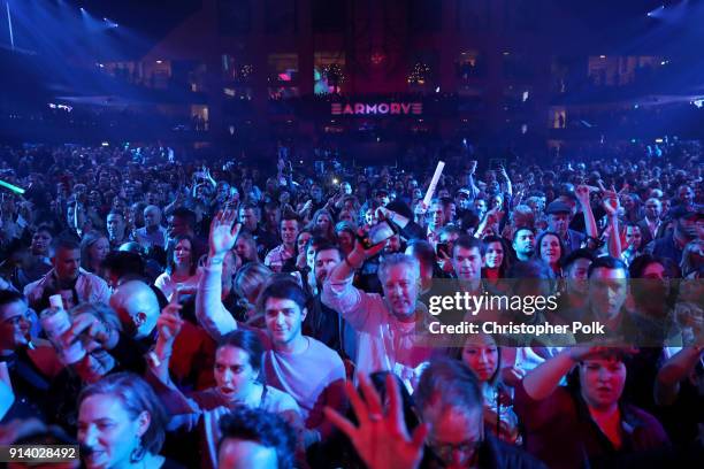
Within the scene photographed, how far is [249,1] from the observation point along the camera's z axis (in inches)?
1121

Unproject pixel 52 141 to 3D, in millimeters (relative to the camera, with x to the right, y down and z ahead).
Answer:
(-9999, -3090, 20578)

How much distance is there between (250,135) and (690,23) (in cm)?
1977

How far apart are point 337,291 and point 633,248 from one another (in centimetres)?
349

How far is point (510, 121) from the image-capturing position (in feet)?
88.5

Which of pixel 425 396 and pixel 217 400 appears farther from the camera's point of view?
pixel 217 400

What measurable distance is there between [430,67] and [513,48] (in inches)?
147

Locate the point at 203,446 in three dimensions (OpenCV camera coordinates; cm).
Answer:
(-63, 89, 260)

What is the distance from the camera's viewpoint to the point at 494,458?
2.11 metres

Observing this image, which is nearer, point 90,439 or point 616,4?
point 90,439

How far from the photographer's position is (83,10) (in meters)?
26.7

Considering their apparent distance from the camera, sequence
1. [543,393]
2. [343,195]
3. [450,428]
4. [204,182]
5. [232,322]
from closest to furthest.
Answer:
[450,428] < [543,393] < [232,322] < [343,195] < [204,182]

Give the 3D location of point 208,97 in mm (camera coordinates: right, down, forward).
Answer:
(-6757, -6485, 29094)

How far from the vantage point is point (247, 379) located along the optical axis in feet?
8.54

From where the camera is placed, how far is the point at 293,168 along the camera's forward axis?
17203 millimetres

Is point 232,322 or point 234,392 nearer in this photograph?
point 234,392

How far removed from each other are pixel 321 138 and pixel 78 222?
18201 mm

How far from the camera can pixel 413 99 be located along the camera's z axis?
944 inches

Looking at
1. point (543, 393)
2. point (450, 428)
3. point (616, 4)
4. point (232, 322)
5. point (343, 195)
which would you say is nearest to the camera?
point (450, 428)

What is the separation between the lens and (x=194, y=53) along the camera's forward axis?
29766 millimetres

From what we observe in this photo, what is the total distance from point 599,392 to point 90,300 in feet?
11.2

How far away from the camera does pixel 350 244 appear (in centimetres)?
518

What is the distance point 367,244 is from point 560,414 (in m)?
1.21
